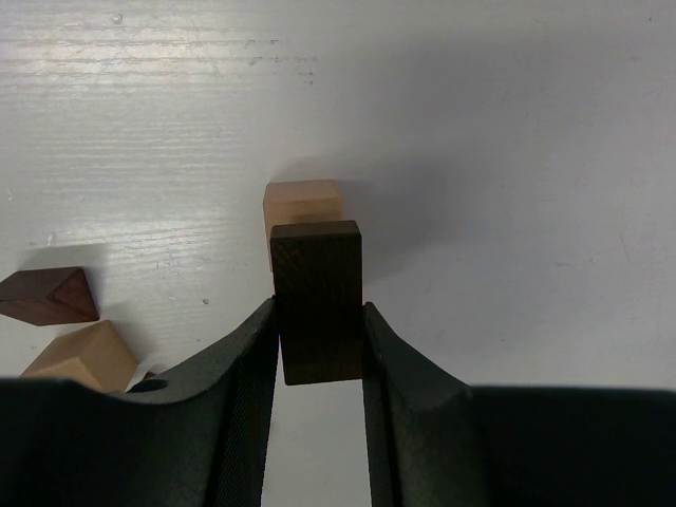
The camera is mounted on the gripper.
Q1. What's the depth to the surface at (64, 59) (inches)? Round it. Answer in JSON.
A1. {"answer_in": 6}

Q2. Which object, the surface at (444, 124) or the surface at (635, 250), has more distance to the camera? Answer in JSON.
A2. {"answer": "surface at (635, 250)"}

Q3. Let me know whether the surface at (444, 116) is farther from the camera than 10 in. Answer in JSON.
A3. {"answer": false}

